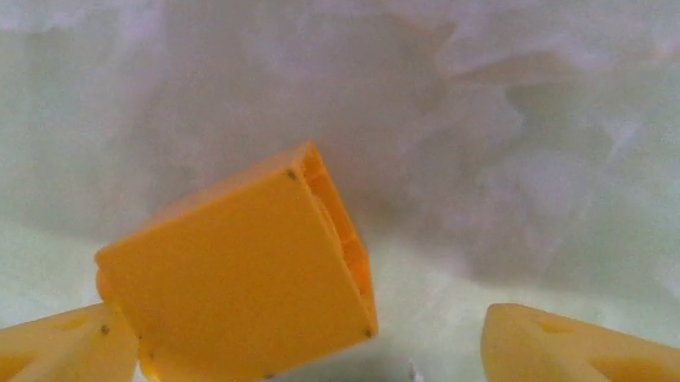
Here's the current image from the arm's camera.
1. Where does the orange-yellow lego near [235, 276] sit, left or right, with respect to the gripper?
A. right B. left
B. left
